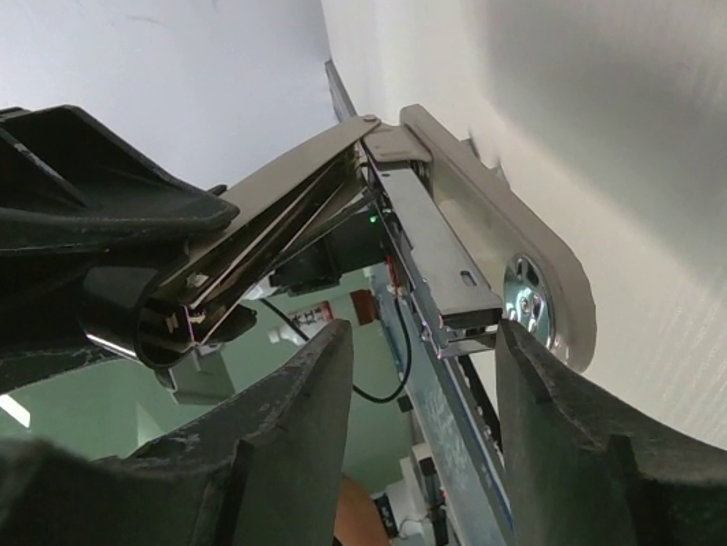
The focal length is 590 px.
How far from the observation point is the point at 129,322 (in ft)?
0.490

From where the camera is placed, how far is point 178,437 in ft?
0.265

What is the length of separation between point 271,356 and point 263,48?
2.376 feet

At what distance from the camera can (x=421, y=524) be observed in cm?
119.8

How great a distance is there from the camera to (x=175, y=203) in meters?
0.172

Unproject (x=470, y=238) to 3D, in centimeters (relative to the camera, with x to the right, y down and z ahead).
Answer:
(3.3, -1.0, 17.8)

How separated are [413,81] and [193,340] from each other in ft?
0.911

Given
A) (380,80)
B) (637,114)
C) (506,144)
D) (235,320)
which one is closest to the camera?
(637,114)

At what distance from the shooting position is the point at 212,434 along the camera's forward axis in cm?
8.0

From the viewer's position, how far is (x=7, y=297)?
0.623 feet

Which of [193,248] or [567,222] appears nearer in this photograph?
[193,248]

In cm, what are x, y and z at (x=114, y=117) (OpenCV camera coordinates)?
(-33.3, -21.1, 82.9)

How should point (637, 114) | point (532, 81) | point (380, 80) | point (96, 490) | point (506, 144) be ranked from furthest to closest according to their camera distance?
point (380, 80) > point (506, 144) > point (532, 81) > point (637, 114) > point (96, 490)

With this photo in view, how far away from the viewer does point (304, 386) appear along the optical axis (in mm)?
98

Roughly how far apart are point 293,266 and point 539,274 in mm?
489

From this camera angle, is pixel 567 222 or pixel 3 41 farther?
pixel 3 41

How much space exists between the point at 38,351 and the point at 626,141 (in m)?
0.175

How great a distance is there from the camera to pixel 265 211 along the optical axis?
18.1 centimetres

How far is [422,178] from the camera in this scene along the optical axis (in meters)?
0.206

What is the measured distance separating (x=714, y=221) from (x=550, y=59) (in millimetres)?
86

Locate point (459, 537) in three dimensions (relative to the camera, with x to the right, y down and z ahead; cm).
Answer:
(14.7, 39.8, 88.1)

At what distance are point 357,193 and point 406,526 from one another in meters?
1.110

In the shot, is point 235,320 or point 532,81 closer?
point 235,320
